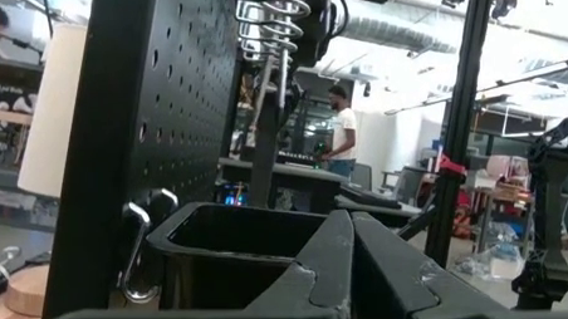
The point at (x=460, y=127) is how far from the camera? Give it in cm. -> 77.6 cm.
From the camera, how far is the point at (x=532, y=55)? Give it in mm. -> 4279 mm.
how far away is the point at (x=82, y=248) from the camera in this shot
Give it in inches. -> 5.6 in.
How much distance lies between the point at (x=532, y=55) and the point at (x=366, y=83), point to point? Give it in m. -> 1.848 m.
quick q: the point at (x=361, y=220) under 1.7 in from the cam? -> No.
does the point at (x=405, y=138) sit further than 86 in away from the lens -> Yes.
